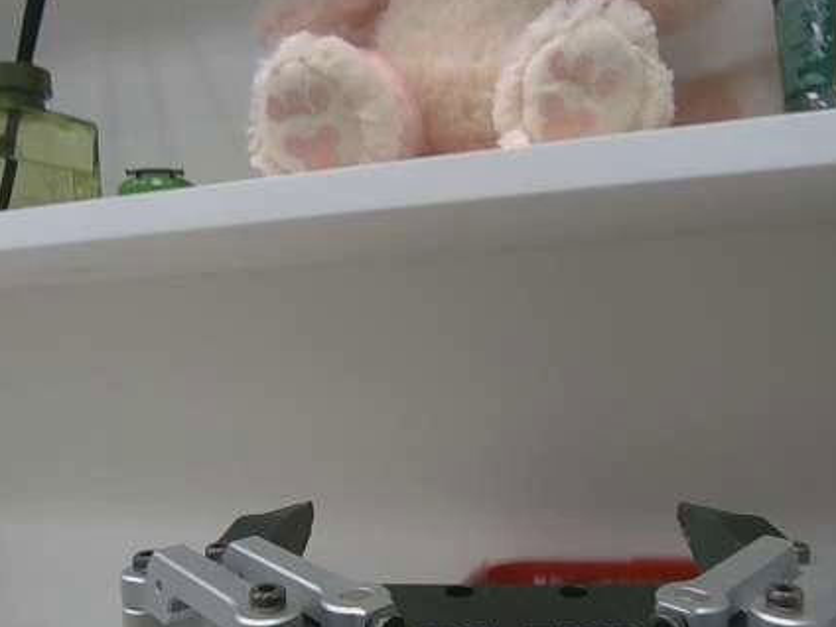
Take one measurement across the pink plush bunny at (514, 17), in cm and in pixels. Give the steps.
Real size ≈ 22.6 cm
Edges: (267, 17), (687, 17)
Apparent size = 687 − 267 = 420 px
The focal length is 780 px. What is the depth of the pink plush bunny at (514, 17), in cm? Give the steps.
Depth = focal length × real size ÷ apparent size = 780 × 22.6 ÷ 420 = 42.0 cm
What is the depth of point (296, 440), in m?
0.586
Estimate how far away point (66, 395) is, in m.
0.647
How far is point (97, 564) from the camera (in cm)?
64.8
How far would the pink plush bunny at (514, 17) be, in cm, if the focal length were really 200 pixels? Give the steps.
Depth = focal length × real size ÷ apparent size = 200 × 22.6 ÷ 420 = 10.8 cm
